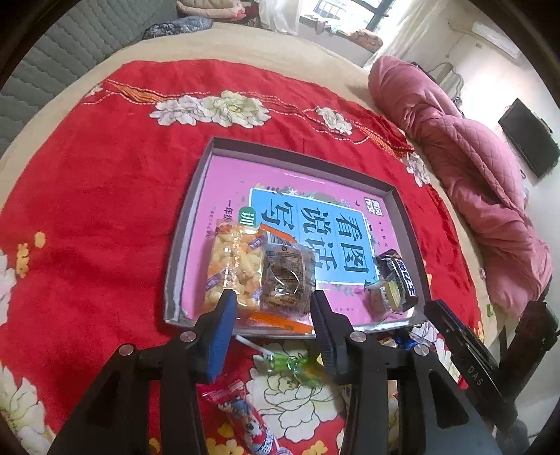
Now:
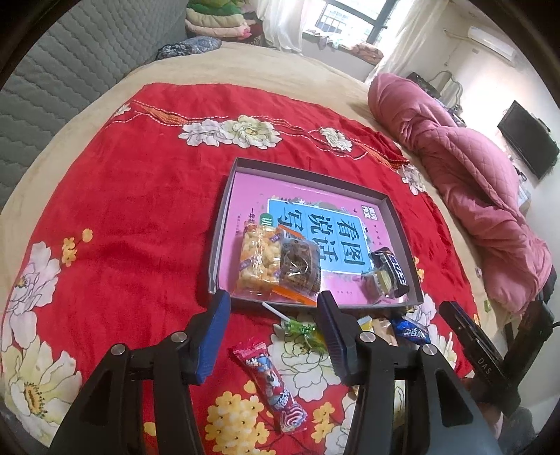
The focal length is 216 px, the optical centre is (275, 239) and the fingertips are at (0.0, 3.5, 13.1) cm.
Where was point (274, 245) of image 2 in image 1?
[254, 253]
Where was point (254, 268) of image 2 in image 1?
[225, 287]
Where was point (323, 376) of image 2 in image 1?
[315, 412]
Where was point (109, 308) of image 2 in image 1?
[61, 332]
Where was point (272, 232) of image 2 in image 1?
[252, 234]
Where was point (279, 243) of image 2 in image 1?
[260, 251]
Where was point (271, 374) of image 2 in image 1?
[250, 421]
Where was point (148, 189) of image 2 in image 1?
[106, 178]
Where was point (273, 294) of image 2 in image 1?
[252, 322]
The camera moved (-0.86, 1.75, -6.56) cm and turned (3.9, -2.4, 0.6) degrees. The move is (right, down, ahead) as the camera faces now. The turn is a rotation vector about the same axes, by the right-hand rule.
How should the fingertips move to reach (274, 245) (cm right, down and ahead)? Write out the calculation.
Same point in image 1: (254, 253)
Lens distortion: small
Without the rotation = (254, 253) rotated by (-3.9, 2.4, -0.6) degrees = (263, 268)
Shift in y = 268 - 245 = 23 px
Pixels from centre = 268 - 239 = 29 px
Depth = (focal length * move down - pixels from centre * move ahead) / shift = (216 * 1.75 - 29 * (-6.56)) / 23 = (378 - (-190.24)) / 23 = 568.24 / 23 = 24.7 cm
Right of the camera = (x - centre x) * depth / focal length = (274 - 275) * 24.7 / 216 = -0.1 cm
Down from the camera = (y - centre y) * depth / focal length = (245 - 239) * 24.7 / 216 = 0.7 cm
From the fingertips = (right, down, depth) - fingertips = (-0.1, 0.7, 24.7) - (0.0, 3.5, 13.1) = (-0.1, -2.8, 11.6) cm
Between the fingers? no
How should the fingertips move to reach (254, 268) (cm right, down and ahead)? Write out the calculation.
Same point in image 1: (225, 287)
Lens distortion: small
Without the rotation = (225, 287) rotated by (-3.9, 2.4, -0.6) degrees = (234, 303)
Shift in y = 303 - 268 = 35 px
Pixels from centre = 303 - 239 = 64 px
Depth = (focal length * move down - pixels from centre * move ahead) / shift = (216 * 1.75 - 64 * (-6.56)) / 35 = (378 - (-419.84)) / 35 = 797.84 / 35 = 22.8 cm
Right of the camera = (x - centre x) * depth / focal length = (254 - 275) * 22.8 / 216 = -2.2 cm
Down from the camera = (y - centre y) * depth / focal length = (268 - 239) * 22.8 / 216 = 3.1 cm
From the fingertips = (right, down, depth) - fingertips = (-2.2, 3.1, 22.8) - (0.0, 3.5, 13.1) = (-2.2, -0.4, 9.7) cm
Between the fingers? no
